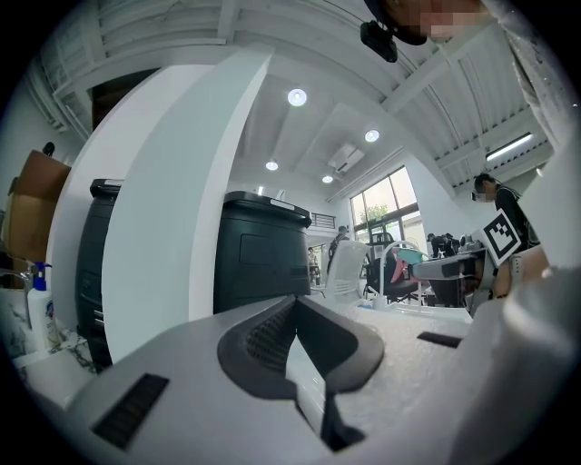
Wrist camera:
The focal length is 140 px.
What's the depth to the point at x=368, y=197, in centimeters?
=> Approx. 571.6 cm
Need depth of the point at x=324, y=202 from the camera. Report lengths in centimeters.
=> Approx. 704.2 cm
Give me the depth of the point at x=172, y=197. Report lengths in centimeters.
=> Approx. 20.9 cm
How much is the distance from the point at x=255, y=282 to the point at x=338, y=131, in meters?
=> Approx. 5.398 m
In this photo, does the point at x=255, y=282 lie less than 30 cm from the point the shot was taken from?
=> Nope
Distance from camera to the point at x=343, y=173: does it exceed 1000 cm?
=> Nope
